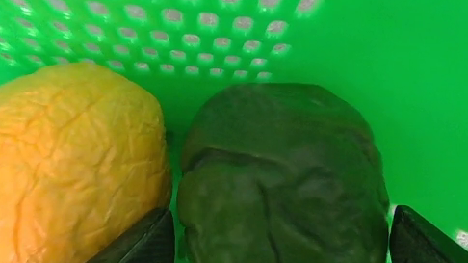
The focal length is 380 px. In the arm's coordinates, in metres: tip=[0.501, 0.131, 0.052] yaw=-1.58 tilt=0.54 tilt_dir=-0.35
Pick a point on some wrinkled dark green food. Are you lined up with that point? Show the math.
Wrinkled dark green food: at (284, 197)
Going straight down, the gripper lands at: (282, 227)
Offset right in the picture ≈ -0.002 m
Offset up in the picture ≈ 0.011 m
Picture right, in the arm's axes = (cos(yaw), sin(yaw)) = (cos(-1.58), sin(-1.58)) = (-0.009, -1.000)
Picture up, in the arm's axes = (-sin(yaw), cos(yaw)) = (1.000, -0.009)
Move = offset right × picture right + offset up × picture up = -0.002 × (-0.009, -1.000) + 0.011 × (1.000, -0.009) = (0.011, 0.002) m
New position = tip + move = (0.501, 0.131) + (0.011, 0.002) = (0.512, 0.133) m
Distance to move = √(0.011² + 0.002²) = 0.011 m
Lined up (within 0.02 m)? 0.011 < 0.02, so yes
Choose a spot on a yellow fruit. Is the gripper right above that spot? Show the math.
Yellow fruit: at (64, 144)
Going straight down, the gripper lands at: (282, 227)
Offset right in the picture ≈ -0.046 m
Offset up in the picture ≈ 0.024 m
Picture right, in the arm's axes = (cos(yaw), sin(yaw)) = (cos(-1.58), sin(-1.58)) = (-0.009, -1.000)
Picture up, in the arm's axes = (-sin(yaw), cos(yaw)) = (1.000, -0.009)
Move = offset right × picture right + offset up × picture up = -0.046 × (-0.009, -1.000) + 0.024 × (1.000, -0.009) = (0.024, 0.046) m
New position = tip + move = (0.501, 0.131) + (0.024, 0.046) = (0.525, 0.177) m
Distance to move = √(0.024² + 0.046²) = 0.052 m
Lined up (within 0.02 m)? 0.052 ≥ 0.02, so no
